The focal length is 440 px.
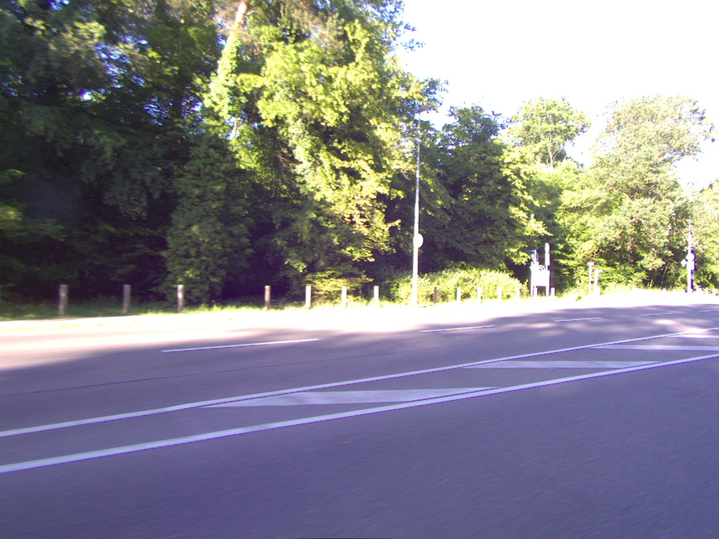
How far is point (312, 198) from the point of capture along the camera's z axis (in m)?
20.3

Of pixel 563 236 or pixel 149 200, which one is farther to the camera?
pixel 563 236

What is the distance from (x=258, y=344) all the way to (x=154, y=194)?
10.2 metres

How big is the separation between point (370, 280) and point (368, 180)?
19.0 feet

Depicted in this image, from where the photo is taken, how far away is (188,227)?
1561 centimetres

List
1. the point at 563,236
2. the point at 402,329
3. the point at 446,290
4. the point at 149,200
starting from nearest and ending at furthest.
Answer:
1. the point at 402,329
2. the point at 149,200
3. the point at 446,290
4. the point at 563,236

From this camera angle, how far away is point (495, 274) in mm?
26379

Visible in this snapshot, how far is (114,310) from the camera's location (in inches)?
535

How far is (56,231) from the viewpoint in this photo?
16.3 meters

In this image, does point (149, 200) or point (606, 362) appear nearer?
point (606, 362)

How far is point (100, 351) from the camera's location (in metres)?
7.08

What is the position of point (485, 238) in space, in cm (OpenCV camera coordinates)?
(929, -218, 3315)

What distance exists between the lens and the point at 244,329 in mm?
9857

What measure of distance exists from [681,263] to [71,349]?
43518mm

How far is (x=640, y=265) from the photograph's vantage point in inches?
1657

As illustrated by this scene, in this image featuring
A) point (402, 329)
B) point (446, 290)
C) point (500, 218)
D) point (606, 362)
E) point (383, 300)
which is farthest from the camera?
point (500, 218)

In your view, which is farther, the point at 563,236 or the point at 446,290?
the point at 563,236

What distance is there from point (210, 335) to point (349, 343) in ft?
9.54

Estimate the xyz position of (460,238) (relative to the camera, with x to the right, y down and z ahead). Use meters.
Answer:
(6.65, -1.98, 29.48)

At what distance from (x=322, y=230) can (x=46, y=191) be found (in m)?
11.1

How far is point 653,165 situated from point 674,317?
22.7 meters

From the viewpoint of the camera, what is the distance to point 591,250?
3777 cm

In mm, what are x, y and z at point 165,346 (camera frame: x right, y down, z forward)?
(-3411, 1307, 7639)
